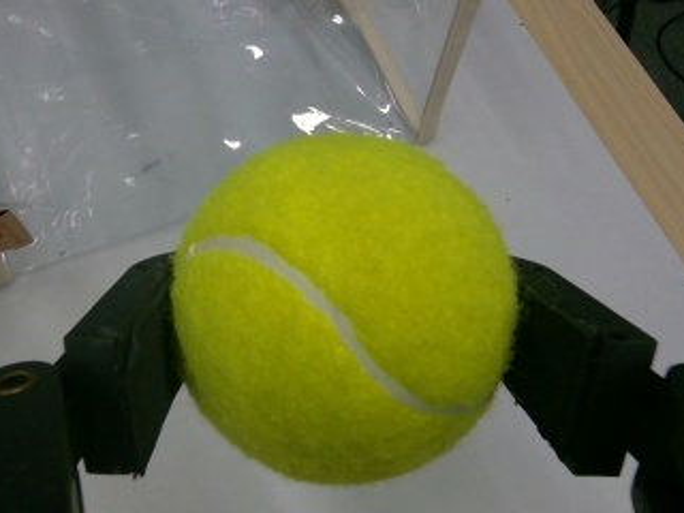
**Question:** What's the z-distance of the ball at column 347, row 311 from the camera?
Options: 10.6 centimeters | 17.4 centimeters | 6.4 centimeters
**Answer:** 6.4 centimeters

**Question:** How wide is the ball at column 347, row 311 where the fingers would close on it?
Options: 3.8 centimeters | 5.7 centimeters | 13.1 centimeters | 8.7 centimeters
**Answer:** 5.7 centimeters

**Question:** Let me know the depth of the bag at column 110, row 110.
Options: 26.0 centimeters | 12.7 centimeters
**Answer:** 26.0 centimeters

